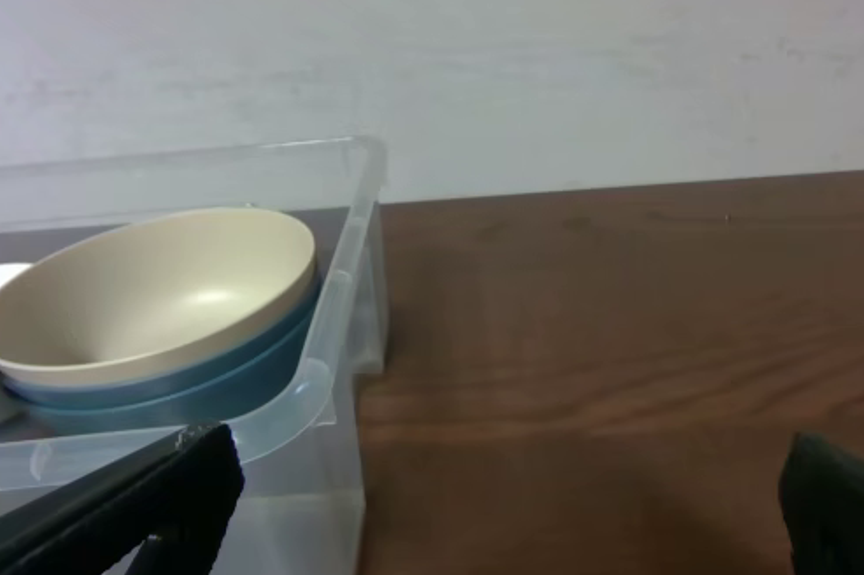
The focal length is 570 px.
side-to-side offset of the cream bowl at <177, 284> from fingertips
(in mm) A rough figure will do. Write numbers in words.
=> Left two hundred ten millimetres.
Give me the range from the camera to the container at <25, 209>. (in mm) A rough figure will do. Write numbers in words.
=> Three hundred eighty-five millimetres.
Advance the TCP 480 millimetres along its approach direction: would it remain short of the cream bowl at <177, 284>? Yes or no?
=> No.
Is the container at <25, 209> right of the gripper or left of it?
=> Left.
